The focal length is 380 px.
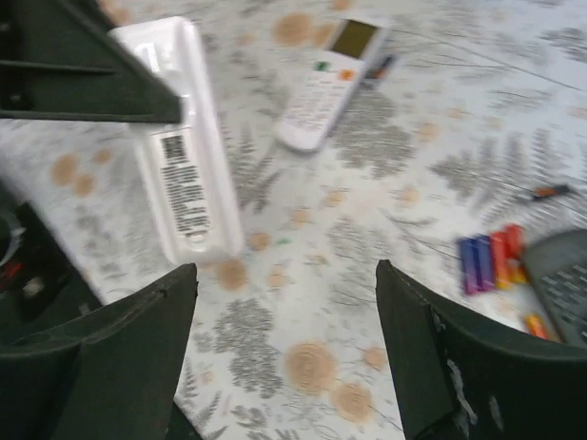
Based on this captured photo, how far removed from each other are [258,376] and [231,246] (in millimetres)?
152

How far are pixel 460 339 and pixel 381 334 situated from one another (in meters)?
0.224

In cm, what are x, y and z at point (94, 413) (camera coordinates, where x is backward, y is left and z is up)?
(-7.1, 3.9, -3.8)

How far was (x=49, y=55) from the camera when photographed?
0.173 metres

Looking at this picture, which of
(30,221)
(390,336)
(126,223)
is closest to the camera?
(390,336)

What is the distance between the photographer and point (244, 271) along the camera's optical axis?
0.336 meters

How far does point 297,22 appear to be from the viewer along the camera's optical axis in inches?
15.12

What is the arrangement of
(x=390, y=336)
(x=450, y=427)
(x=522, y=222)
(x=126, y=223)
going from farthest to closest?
(x=126, y=223), (x=522, y=222), (x=390, y=336), (x=450, y=427)

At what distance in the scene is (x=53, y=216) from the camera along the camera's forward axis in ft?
1.379

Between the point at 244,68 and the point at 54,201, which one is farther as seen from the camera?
the point at 54,201

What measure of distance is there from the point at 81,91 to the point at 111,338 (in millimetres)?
147

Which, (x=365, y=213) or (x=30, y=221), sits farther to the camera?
(x=30, y=221)

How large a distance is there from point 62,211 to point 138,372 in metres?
0.398

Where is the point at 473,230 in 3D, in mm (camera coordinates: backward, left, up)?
(-289, -139, -8)

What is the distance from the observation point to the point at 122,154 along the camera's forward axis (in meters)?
0.411

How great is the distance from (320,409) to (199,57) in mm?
262

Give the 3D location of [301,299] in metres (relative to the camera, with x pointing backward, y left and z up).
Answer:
(-0.315, -0.006, -0.067)

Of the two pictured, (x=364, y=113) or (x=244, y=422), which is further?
(x=364, y=113)

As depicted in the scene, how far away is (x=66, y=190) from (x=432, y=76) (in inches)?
15.96

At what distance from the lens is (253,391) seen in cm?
30.8

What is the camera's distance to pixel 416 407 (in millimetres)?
103

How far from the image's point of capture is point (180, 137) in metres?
0.193

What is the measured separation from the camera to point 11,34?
6.66 inches
